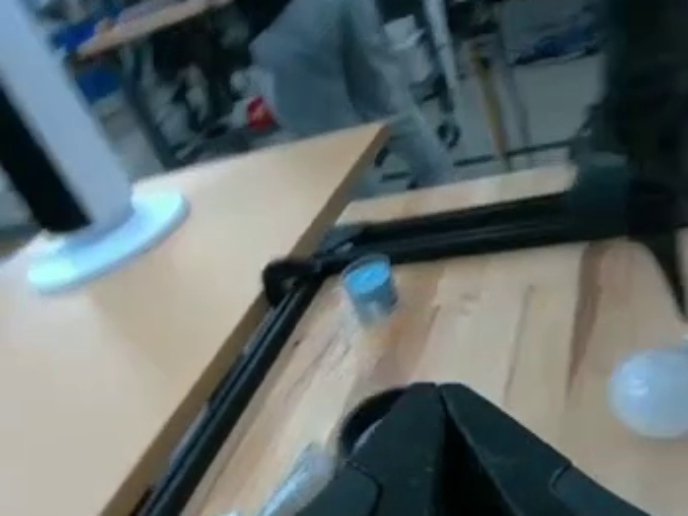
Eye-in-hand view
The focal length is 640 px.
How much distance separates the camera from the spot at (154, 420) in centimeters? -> ~61.3 centimetres
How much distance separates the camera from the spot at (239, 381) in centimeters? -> ~60.8 centimetres
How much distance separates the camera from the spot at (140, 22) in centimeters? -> ~260.3 centimetres
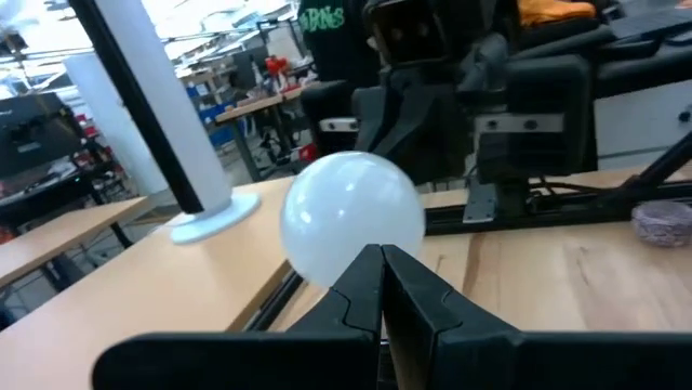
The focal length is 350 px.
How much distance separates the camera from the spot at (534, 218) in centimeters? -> ~55.2 centimetres
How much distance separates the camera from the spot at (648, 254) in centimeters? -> ~43.5 centimetres
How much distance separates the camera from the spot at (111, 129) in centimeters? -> ~419.9 centimetres
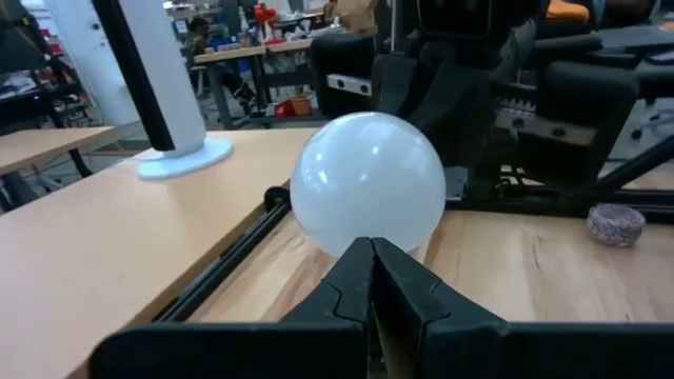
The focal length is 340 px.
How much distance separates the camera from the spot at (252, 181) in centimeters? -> ~84.6 centimetres
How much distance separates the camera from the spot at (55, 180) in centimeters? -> ~267.6 centimetres
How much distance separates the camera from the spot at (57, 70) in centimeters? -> ~202.2 centimetres
